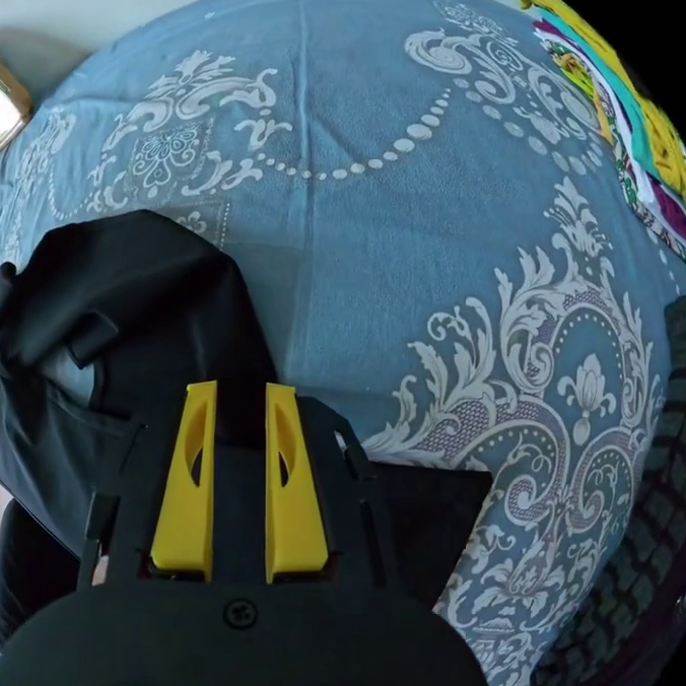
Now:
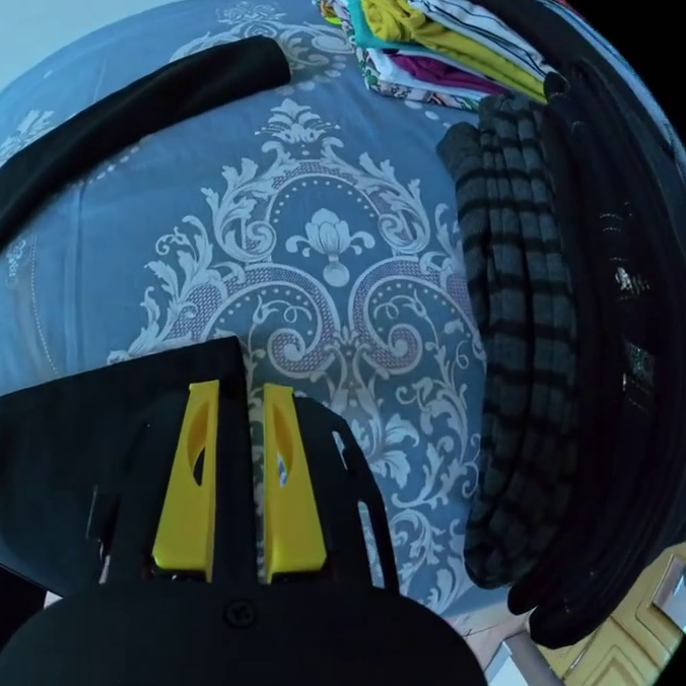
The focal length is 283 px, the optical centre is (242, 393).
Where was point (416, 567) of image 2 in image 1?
[502, 669]
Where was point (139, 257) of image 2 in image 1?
[402, 327]
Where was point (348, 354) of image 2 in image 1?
[558, 511]
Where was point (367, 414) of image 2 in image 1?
[545, 563]
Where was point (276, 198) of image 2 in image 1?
[563, 322]
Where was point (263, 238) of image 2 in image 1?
[542, 368]
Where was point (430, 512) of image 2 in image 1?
[536, 636]
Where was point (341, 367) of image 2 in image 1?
[549, 521]
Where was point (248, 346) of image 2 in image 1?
[493, 485]
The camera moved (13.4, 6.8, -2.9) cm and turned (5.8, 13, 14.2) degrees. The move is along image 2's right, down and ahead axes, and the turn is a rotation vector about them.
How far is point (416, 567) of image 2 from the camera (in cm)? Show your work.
In image 1: (502, 669)
Lens distortion: too large to triangulate
Depth ≈ 17.3 cm
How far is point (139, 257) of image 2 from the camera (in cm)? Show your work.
In image 1: (402, 327)
Lens distortion: too large to triangulate
Depth ≈ 20.7 cm
